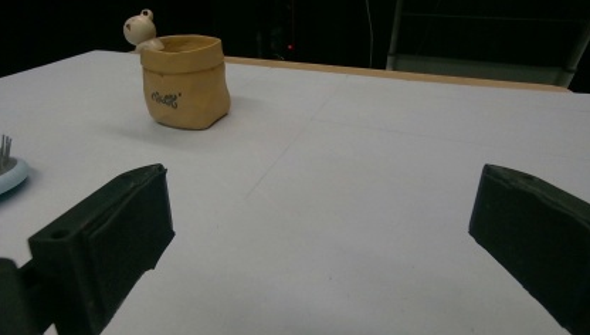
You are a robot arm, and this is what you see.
Prompt: What distance is the pot at [186, 81] from the camera at? Round it.
Response: roughly 28 cm

Prompt: In the actual world, the surface at [34, 128] is how far from the surface at [217, 66]? Round it.
Response: roughly 21 cm

Prompt: What's the distance from my viewpoint to the surface at [346, 13]? Round it.
Response: roughly 162 cm

